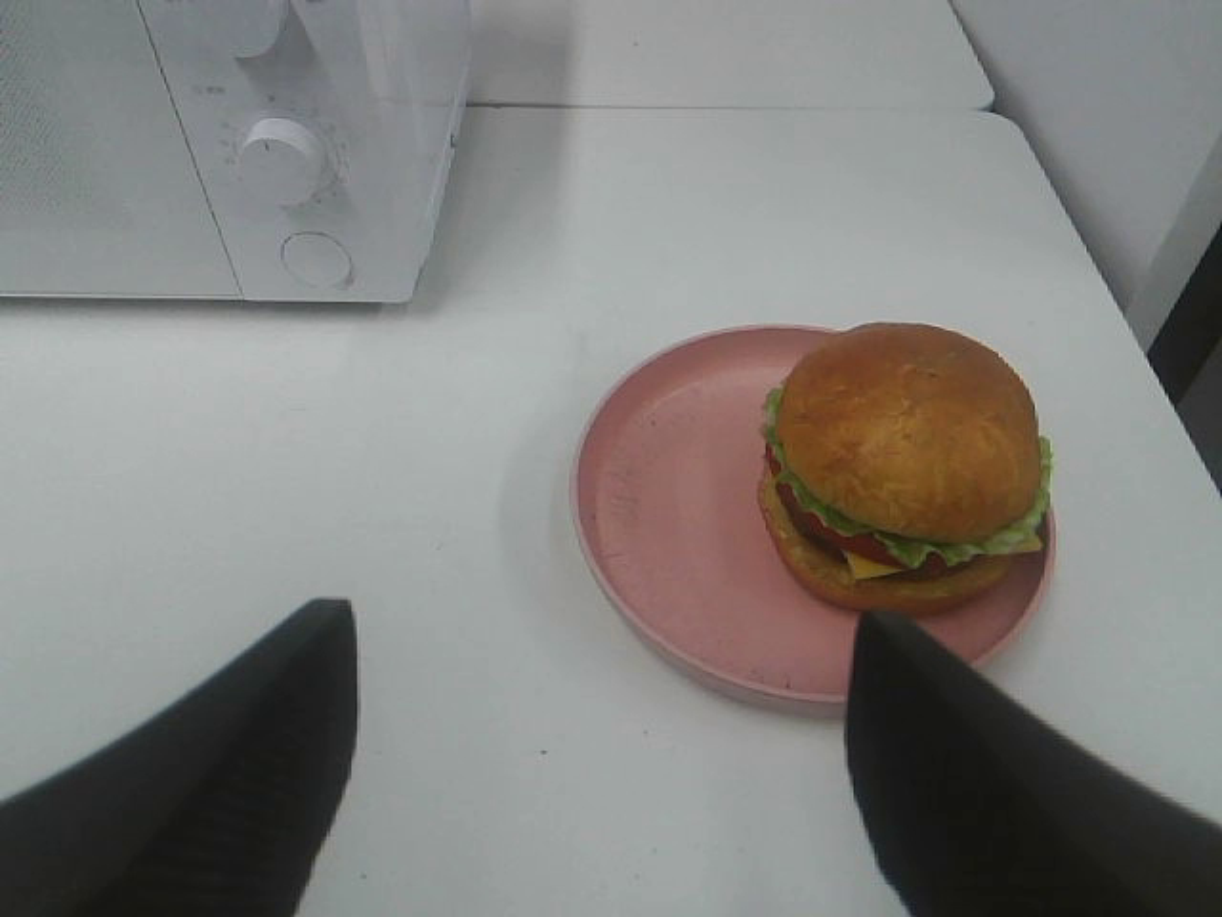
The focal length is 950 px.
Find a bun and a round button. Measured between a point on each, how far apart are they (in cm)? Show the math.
Bun: at (905, 421), depth ~ 34.6 cm
Round button: at (316, 258), depth ~ 50.2 cm
Gap in the image plane ~ 27.5 cm
Depth gap = 50.2 - 34.6 = 15.6 cm
Total distance = sqrt(gap in the image plane**2 + depth gap**2) = sqrt(27.5**2 + 15.6**2) = 31.6 cm
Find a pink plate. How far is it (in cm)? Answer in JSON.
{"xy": [676, 545], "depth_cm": 42.2}
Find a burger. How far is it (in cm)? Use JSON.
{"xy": [902, 495], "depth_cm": 34.3}
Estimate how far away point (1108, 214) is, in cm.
59.7
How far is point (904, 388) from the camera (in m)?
0.351
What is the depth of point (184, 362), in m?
0.513
